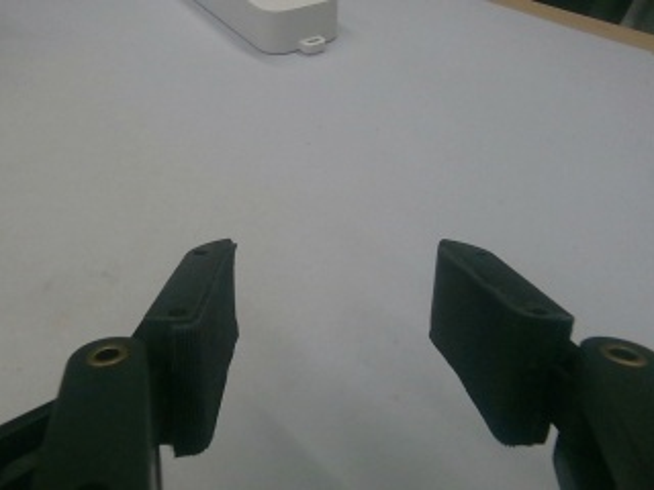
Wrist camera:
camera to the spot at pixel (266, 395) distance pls 0.152 meters, roughly.
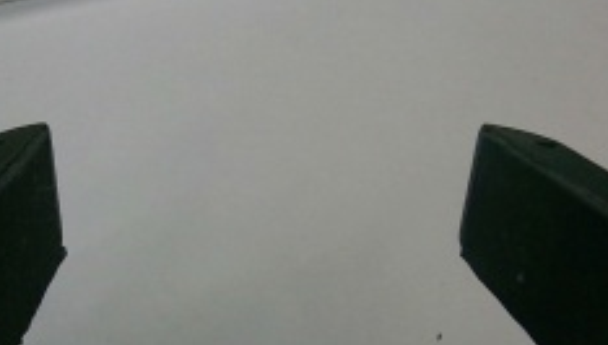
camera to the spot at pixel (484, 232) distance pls 0.105 meters, roughly.
